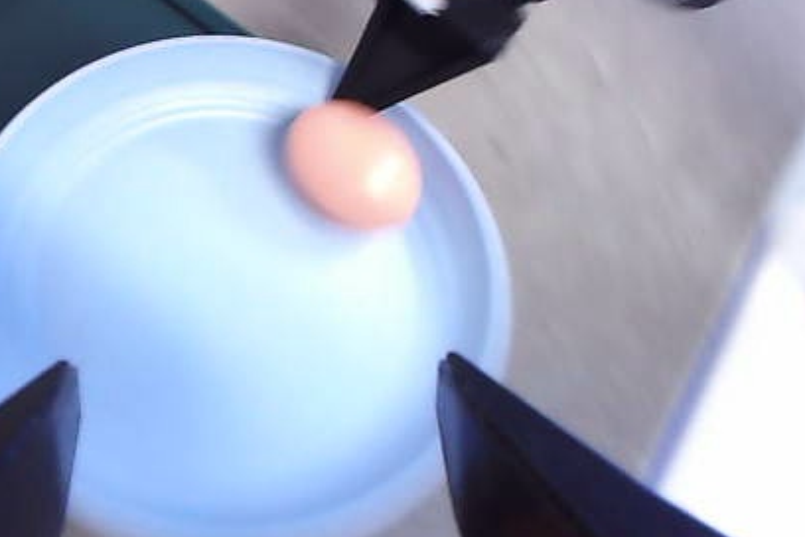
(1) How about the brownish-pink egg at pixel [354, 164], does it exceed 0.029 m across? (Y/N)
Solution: Y.
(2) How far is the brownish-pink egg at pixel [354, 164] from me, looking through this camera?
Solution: 34 cm.
